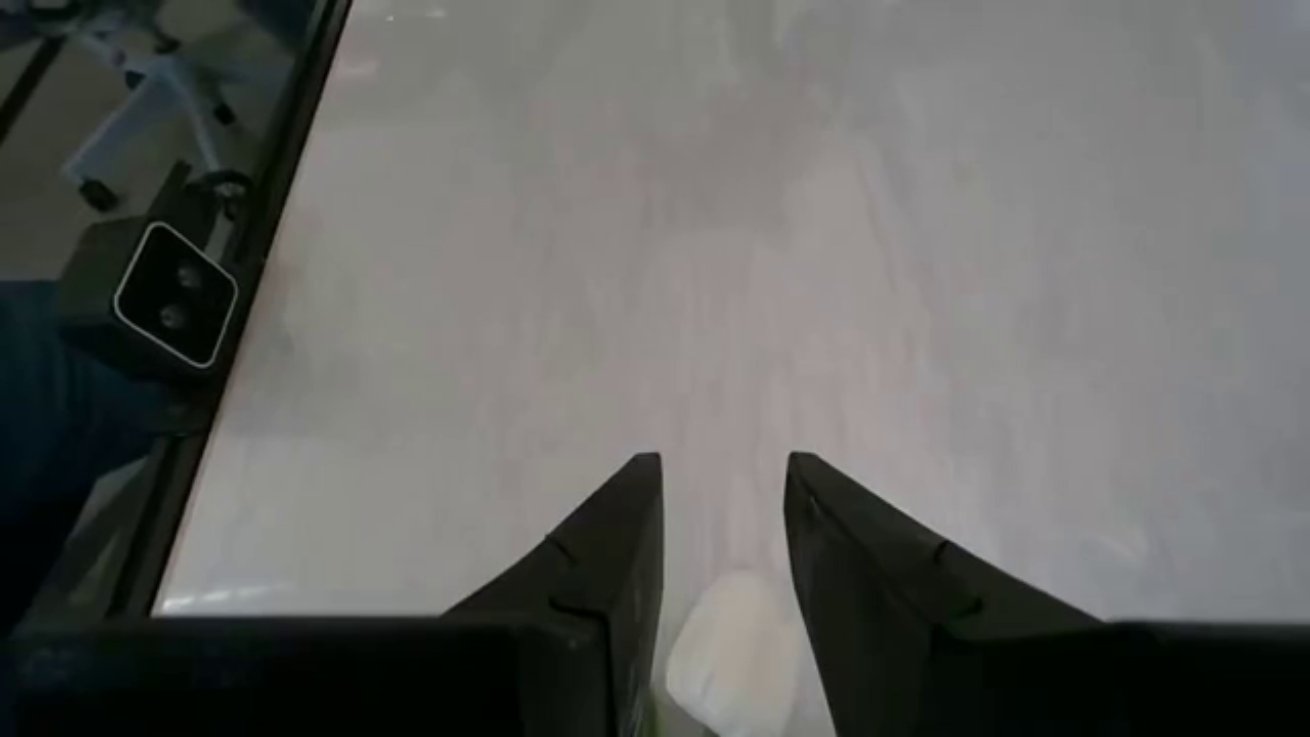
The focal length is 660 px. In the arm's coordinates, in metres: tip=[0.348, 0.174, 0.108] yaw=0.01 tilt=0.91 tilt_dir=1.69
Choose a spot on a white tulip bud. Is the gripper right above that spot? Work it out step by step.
White tulip bud: pixel (729, 639)
Going straight down, the gripper lands at: (747, 604)
Gap right in the image ≈ -0.005 m
Gap up in the image ≈ -0.010 m
Image right, in the arm's axes = (cos(yaw), sin(yaw)) = (cos(0.01), sin(0.01)) = (1.000, 0.010)
Image up, in the arm's axes = (-sin(yaw), cos(yaw)) = (-0.010, 1.000)
Move = gap right × image right + gap up × image up = -0.005 × (1.000, 0.010) + (-0.010) × (-0.010, 1.000) = (-0.005, -0.010) m
Goal = tip + move = (0.348, 0.174) + (-0.005, -0.010) = (0.343, 0.164) m
Length of the move = √((-0.005)² + (-0.010)²) = 0.011 m
Lined up (within 0.02 m)? 0.011 < 0.02, so yes
